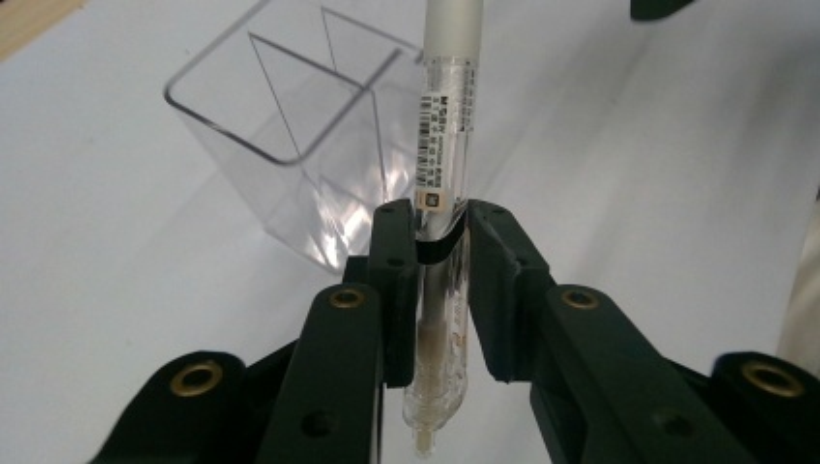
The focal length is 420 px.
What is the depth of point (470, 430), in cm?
19.1
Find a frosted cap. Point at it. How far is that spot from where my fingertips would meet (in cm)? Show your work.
Where the fingertips would meet: pixel (447, 239), depth ≈ 11.2 cm
Frosted cap: pixel (457, 43), depth ≈ 7.7 cm
Forward = object depth − fingertip depth = 7.7 − 11.2 = -3.5 cm
Right of the fingertips ≈ -0.1 cm
Down from the fingertips ≈ -3.7 cm
Straight-line distance = √(forward² + right² + down²) = √((-3.5)² + (-0.1)² + (-3.7)²) = 5.1 cm
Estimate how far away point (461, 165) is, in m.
0.086
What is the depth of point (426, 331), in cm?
9.6
